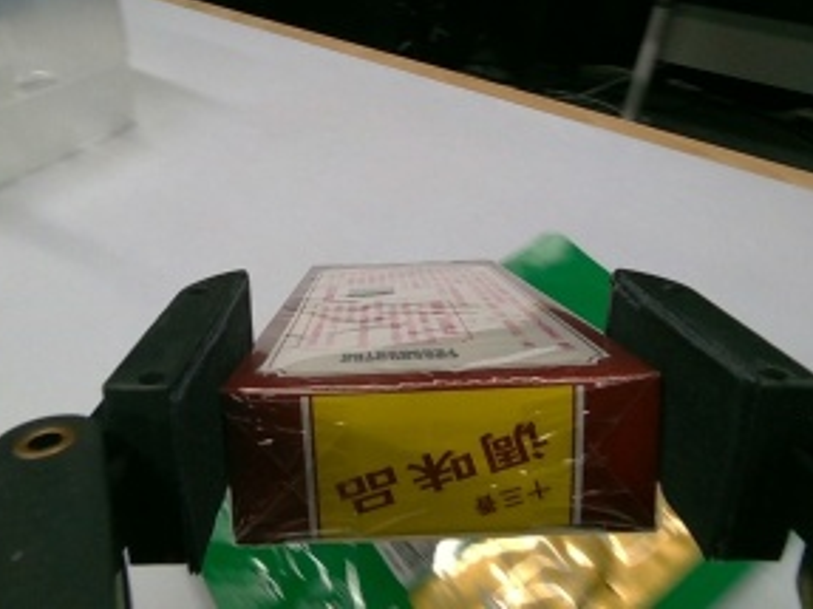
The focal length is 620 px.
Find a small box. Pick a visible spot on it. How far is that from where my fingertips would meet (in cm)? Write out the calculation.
Where the fingertips would meet: pixel (424, 304), depth ≈ 11.2 cm
Small box: pixel (443, 420), depth ≈ 7.7 cm
Ahead = object depth - fingertip depth = 7.7 - 11.2 = -3.5 cm
Right of the fingertips ≈ 0.0 cm
Down from the fingertips ≈ 1.2 cm
Distance = √(ahead² + right² + down²) = √((-3.5)² + 0.0² + 1.2²) = 3.7 cm
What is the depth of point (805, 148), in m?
1.763
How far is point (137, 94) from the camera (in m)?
0.473
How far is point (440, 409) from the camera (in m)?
0.077
